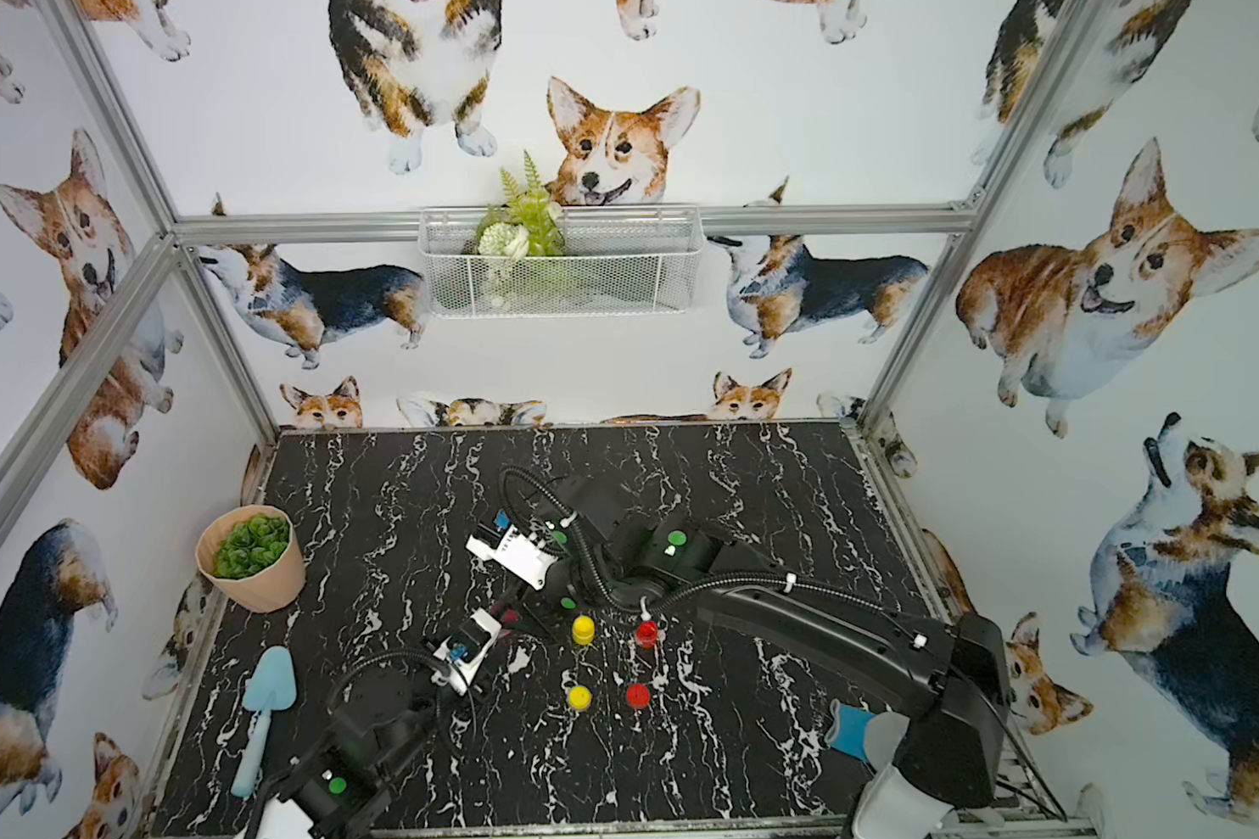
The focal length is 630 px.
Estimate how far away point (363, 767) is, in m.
0.590
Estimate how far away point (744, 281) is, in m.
1.058
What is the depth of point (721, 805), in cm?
81.0
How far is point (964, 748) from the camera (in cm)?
43.0
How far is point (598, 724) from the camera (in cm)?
87.6
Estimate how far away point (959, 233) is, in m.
0.960
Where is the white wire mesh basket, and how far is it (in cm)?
(646, 258), 86.3 cm
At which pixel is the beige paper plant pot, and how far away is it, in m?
(264, 590), 0.905 m
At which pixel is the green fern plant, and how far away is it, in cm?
(527, 223), 84.0 cm
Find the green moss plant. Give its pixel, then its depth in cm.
(254, 542), 92.7 cm
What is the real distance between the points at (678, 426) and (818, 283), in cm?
35.3
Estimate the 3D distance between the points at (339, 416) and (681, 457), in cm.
67.8
